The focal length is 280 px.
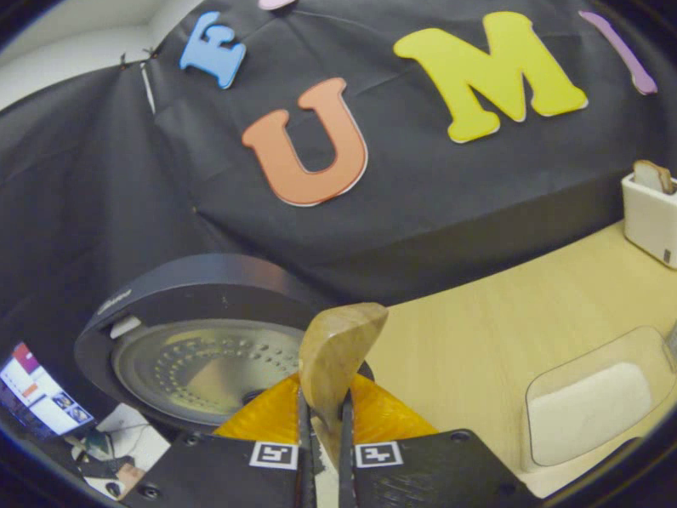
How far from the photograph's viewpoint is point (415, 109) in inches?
19.14

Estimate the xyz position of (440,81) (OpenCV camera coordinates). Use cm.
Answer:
(22.2, -41.0, 43.2)

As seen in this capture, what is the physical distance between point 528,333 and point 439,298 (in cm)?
27.4

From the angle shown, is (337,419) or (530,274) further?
(530,274)

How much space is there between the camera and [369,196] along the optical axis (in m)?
0.61

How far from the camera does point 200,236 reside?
740 mm

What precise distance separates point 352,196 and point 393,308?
34.6 cm

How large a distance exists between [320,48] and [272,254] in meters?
0.65

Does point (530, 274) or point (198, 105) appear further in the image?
point (198, 105)

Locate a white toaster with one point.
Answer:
[660, 213]

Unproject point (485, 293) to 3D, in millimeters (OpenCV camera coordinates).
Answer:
(348, 105, 572)

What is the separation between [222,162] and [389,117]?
46.1 cm

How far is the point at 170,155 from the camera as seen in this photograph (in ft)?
2.21

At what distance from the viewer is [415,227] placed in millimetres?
601

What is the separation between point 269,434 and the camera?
0.235 ft

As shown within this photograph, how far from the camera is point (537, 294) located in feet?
1.52

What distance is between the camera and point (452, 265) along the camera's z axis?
24.68 inches

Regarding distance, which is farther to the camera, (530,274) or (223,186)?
(223,186)
